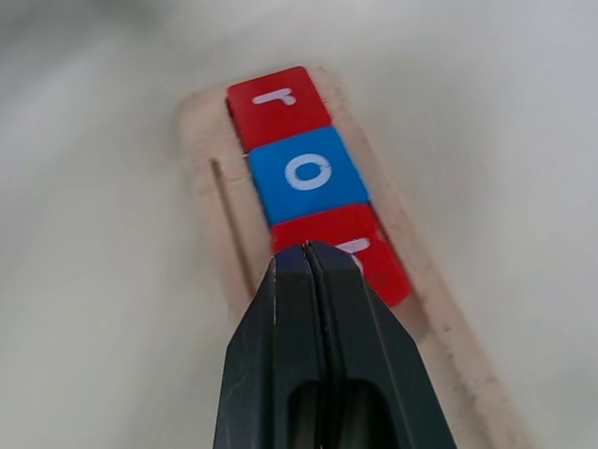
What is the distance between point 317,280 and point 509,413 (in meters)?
0.073

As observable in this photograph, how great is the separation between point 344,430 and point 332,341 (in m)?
0.014

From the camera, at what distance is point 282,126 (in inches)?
5.51

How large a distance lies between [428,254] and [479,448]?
2.06 inches

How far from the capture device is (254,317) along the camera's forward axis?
0.220 feet

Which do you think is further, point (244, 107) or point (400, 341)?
point (244, 107)

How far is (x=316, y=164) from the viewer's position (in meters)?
0.130

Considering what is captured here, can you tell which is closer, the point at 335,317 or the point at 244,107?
the point at 335,317

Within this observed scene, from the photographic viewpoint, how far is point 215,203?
13.3 centimetres

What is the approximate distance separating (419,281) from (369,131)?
63 millimetres

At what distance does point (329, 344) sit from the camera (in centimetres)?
6.1

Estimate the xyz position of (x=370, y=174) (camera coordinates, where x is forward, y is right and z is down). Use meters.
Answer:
(0.134, 0.024, -0.017)

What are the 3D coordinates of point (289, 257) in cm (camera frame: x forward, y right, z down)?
(8.3, -0.2, 0.7)

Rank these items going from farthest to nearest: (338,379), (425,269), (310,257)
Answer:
(425,269) → (310,257) → (338,379)

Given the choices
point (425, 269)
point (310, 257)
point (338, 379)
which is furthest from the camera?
point (425, 269)

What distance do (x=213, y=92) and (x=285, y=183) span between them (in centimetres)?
6.0

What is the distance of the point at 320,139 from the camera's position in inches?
5.31

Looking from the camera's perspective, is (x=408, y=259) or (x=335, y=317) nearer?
(x=335, y=317)

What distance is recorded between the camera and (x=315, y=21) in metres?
0.185

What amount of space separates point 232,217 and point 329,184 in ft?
0.110

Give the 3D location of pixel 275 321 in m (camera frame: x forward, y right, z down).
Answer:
(0.064, -0.004, 0.016)

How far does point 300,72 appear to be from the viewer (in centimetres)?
15.3

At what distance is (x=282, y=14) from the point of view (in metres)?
0.190
